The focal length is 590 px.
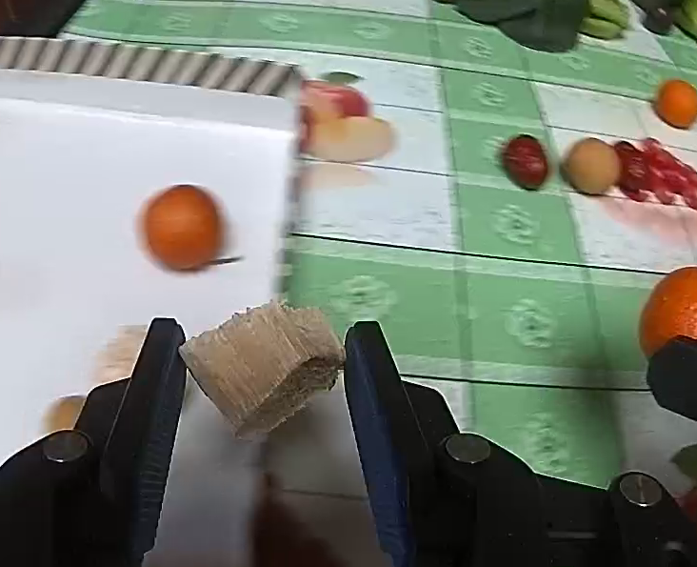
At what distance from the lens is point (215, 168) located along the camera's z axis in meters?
0.250

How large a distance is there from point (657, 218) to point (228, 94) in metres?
0.220

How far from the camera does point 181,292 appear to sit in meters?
0.209

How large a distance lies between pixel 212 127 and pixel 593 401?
205mm

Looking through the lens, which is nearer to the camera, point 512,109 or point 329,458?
point 329,458

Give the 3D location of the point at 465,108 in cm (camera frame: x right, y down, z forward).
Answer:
(6.5, -9.2, 30.3)

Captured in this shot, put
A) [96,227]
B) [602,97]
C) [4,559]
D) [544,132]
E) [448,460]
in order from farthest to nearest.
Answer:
[602,97] → [544,132] → [96,227] → [448,460] → [4,559]

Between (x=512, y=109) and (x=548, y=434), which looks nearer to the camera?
(x=548, y=434)

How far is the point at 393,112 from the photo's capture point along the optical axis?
29.4cm

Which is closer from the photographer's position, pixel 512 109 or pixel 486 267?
pixel 486 267

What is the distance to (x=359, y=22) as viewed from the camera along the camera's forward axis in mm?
351

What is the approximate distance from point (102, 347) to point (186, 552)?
77 millimetres

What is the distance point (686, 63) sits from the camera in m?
0.374

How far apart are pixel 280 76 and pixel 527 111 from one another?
143 mm

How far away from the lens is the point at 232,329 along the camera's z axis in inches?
4.18

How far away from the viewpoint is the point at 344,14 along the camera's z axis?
13.99 inches

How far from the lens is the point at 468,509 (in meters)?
0.077

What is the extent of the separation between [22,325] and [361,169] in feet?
0.528

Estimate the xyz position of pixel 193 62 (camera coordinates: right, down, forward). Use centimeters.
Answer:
(-6.9, -10.0, 24.7)

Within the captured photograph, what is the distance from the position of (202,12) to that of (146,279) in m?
0.224

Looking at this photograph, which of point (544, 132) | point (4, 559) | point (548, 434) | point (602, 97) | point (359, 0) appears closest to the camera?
point (4, 559)

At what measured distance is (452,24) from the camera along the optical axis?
1.181 feet

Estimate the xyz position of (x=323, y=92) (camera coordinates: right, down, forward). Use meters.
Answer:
(-0.012, -0.100, 0.300)
